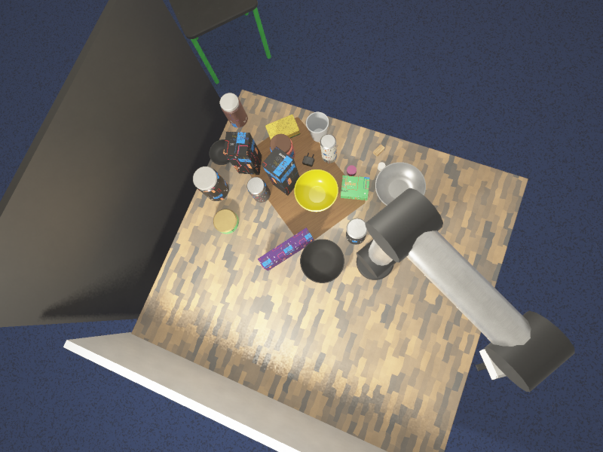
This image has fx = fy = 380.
The can at (329, 148) — depth?
A: 123 centimeters
B: 72 centimeters
Answer: A
Q: distance between the box at (281, 170) and the bowl at (316, 190)?
A: 22 centimeters
B: 37 centimeters
Answer: A
Tell me the distance from the viewpoint to the surface at (290, 115).
A: 138 centimeters
B: 71 centimeters
Answer: A
What distance is there between the can at (329, 148) and the cup at (317, 125)?
A: 18 centimeters
B: 29 centimeters
C: 48 centimeters
D: 11 centimeters
Answer: A
What depth does the camera see the cup at (317, 125) at?
A: 137 centimeters
B: 77 centimeters
Answer: A
Give me the depth of the box at (281, 170).
A: 116 centimeters
B: 217 centimeters
Answer: A
What's the as-the-crow-flies distance from the surface at (294, 102) to the surface at (93, 193)?
A: 320 centimeters
B: 78 centimeters
C: 158 centimeters
Answer: C
What's the camera depth reading for the bowl at (316, 190)?
A: 251 centimeters
B: 134 centimeters
Answer: B
